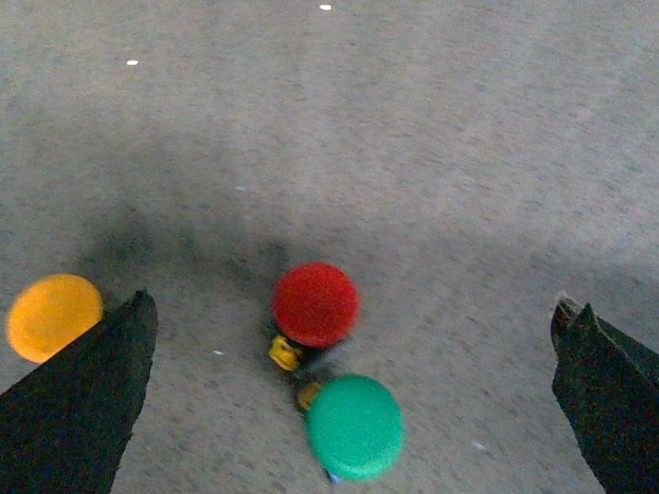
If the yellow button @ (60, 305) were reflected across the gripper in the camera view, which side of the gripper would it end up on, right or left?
Right.
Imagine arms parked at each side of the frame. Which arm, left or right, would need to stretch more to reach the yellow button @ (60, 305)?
Right.
